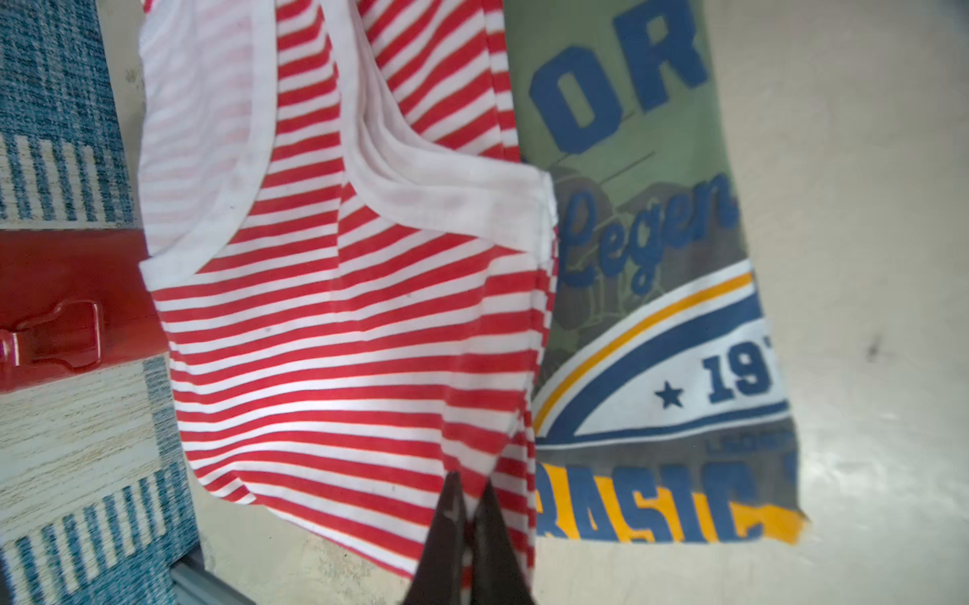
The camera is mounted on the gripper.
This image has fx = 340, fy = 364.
Moving forward 1.5 cm along where it's aimed, does the hand stay short of the green tee at (655, 236)? Return a boolean. Answer: True
From the wrist cam's point of view, where is the green tee at (655, 236) relative to the gripper's aim, horizontally and vertically (centimetres)? Answer: 5.3 cm right / 5.8 cm up.
